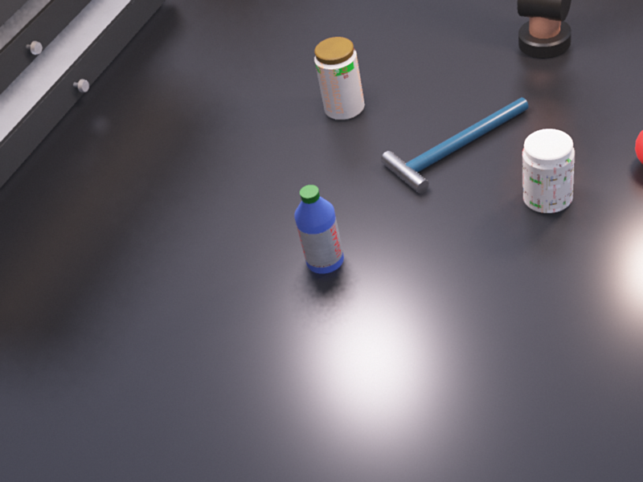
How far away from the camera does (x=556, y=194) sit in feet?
5.06

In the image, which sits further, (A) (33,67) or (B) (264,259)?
(A) (33,67)

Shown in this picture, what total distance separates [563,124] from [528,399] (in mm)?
616

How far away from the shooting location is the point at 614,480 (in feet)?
4.01

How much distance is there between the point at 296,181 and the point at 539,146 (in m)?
0.46

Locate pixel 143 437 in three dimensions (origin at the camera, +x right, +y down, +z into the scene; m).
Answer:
(-0.265, 0.293, 1.392)

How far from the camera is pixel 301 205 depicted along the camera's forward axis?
4.902 ft

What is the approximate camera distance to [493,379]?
4.471ft

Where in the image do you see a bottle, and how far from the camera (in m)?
[318, 231], 1.496 m

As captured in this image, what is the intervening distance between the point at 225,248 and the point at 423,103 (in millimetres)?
508

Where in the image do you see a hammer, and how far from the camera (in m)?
(448, 146), 1.707 m

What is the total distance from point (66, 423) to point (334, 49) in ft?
2.74

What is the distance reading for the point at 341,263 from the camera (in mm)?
1571

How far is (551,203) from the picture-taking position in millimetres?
1556

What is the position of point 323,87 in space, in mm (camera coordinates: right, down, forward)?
(4, -296, 1804)

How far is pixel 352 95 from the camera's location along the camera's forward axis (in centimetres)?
180.7

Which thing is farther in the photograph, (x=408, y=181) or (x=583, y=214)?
(x=408, y=181)

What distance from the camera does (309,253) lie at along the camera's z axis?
5.048 feet

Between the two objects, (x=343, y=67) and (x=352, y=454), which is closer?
(x=352, y=454)
